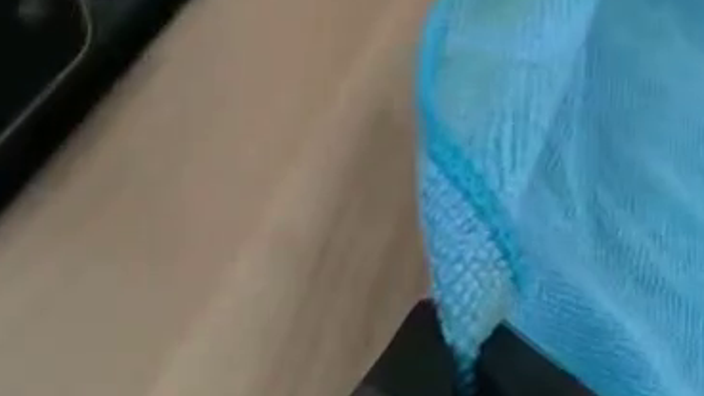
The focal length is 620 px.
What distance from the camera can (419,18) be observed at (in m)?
0.20

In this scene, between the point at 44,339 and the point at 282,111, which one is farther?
the point at 282,111

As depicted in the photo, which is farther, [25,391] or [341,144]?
[341,144]

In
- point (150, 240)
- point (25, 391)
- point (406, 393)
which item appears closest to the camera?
point (406, 393)

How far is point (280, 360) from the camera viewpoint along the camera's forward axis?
0.14 metres

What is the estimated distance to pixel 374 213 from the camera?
167mm

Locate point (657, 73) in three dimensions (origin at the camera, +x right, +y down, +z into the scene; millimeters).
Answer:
(106, -43, 210)

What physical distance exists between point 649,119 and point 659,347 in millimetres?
78

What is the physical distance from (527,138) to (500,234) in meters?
0.03

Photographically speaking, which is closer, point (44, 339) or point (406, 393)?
point (406, 393)

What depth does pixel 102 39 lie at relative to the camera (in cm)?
16.7

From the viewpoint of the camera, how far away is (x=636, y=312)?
169 millimetres

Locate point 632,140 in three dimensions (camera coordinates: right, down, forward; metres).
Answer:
(0.091, -0.019, 0.196)

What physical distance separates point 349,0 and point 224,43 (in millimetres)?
43

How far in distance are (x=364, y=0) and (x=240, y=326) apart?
112 millimetres

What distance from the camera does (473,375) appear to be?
8.0 centimetres

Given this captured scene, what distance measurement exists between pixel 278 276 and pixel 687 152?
142 millimetres

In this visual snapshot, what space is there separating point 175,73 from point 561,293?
12.1cm

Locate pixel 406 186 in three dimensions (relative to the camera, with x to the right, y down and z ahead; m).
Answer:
(0.015, -0.003, 0.172)

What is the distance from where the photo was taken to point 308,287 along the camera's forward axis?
153 millimetres

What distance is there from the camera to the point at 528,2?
154mm

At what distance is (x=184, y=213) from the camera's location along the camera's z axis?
0.16 m

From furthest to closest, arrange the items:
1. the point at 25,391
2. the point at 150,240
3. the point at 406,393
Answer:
the point at 150,240
the point at 25,391
the point at 406,393
